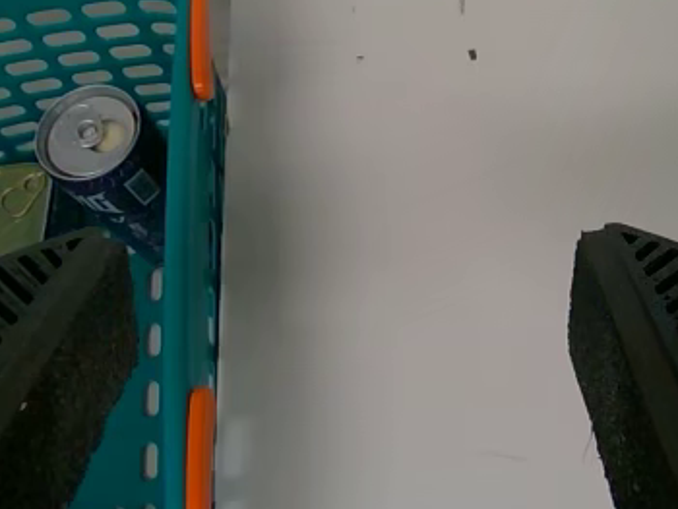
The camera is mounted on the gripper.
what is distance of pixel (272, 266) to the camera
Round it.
About 36 cm from the camera.
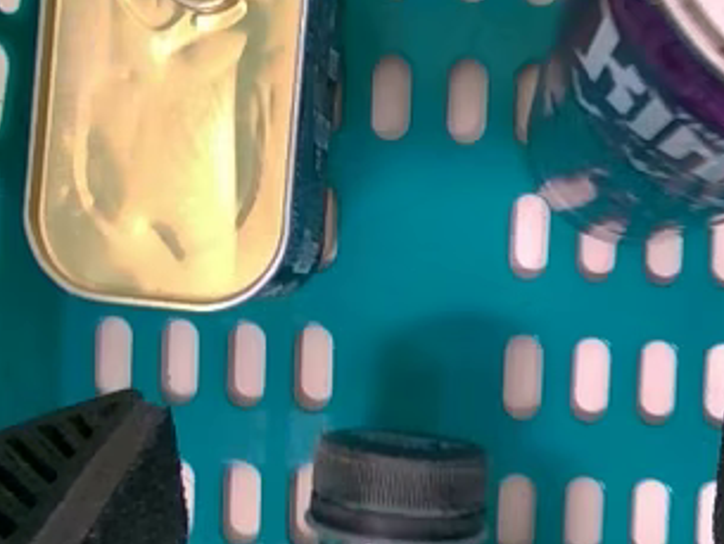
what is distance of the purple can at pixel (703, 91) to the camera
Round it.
About 10 cm from the camera.
